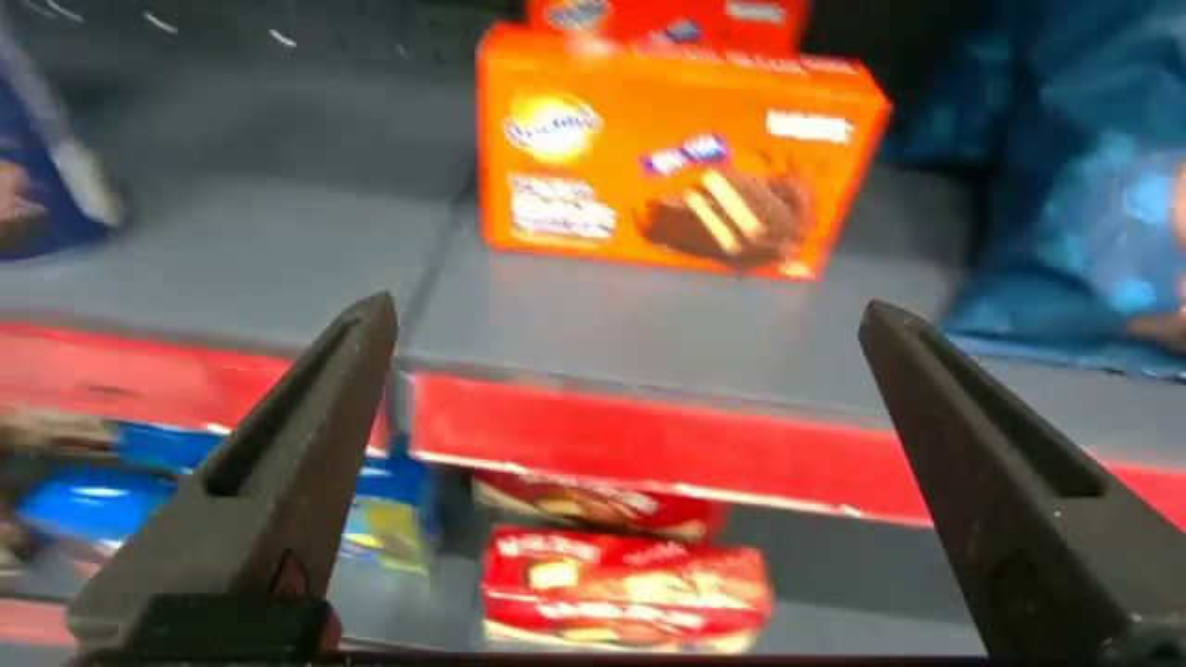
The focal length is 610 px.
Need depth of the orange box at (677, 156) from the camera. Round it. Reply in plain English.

About 29 centimetres from the camera.

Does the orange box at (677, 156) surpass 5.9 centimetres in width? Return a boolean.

true

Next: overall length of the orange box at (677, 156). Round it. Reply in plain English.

It's about 18 centimetres long.

